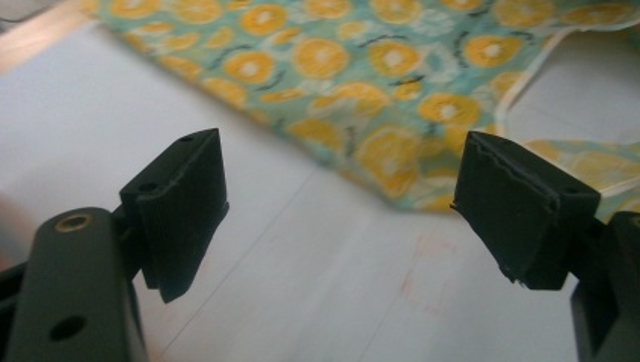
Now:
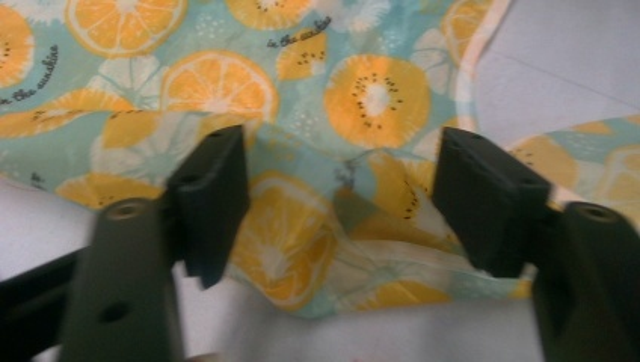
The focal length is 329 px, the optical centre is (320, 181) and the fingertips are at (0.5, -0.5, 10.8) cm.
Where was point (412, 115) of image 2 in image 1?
[468, 119]
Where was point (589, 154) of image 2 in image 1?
[567, 150]
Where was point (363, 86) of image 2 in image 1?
[441, 106]
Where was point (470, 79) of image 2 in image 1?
[505, 109]
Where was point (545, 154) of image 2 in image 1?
[543, 146]
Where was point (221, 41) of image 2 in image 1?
[365, 79]
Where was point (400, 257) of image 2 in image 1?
[449, 185]
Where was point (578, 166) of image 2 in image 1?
[560, 153]
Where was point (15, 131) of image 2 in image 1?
[270, 98]
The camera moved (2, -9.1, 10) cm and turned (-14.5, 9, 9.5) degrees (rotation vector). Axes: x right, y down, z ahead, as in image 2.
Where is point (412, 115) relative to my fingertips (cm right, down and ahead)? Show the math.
In image 1: (468, 119)
Lens distortion: small
Without the rotation = (468, 119) rotated by (14.5, -9, -9.5) degrees = (400, 12)
Disparity in y = 12 - 115 = -103 px
Pixels from centre = 12 - 181 = -169 px
Depth = (focal length * move down - pixels from centre * move ahead) / disparity = (329 * (-9.1) - (-169) * 10) / (-103) = (-2993.9 - (-1690)) / (-103) = -1303.9 / (-103) = 12.7 cm
Right of the camera = (x - centre x) * depth / focal length = (412 - 320) * 12.7 / 329 = 3.6 cm
Down from the camera = (y - centre y) * depth / focal length = (115 - 181) * 12.7 / 329 = -2.5 cm
Offset = (right, down, depth) - fingertips = (3.6, -2.5, 12.7) - (0.5, -0.5, 10.8) = (3.1, -2.0, 1.9) cm
Is that point where the fingertips would close? no
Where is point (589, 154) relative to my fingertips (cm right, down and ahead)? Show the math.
In image 1: (567, 150)
Lens distortion: small
Without the rotation = (567, 150) rotated by (14.5, -9, -9.5) degrees = (493, 34)
Disparity in y = 34 - 154 = -120 px
Pixels from centre = 34 - 181 = -147 px
Depth = (focal length * move down - pixels from centre * move ahead) / disparity = (329 * (-9.1) - (-147) * 10) / (-120) = (-2993.9 - (-1470)) / (-120) = -1523.9 / (-120) = 12.7 cm
Right of the camera = (x - centre x) * depth / focal length = (589 - 320) * 12.7 / 329 = 10.4 cm
Down from the camera = (y - centre y) * depth / focal length = (154 - 181) * 12.7 / 329 = -1.0 cm
Offset = (right, down, depth) - fingertips = (10.4, -1.0, 12.7) - (0.5, -0.5, 10.8) = (9.9, -0.5, 1.9) cm
Is that point where the fingertips would close? no
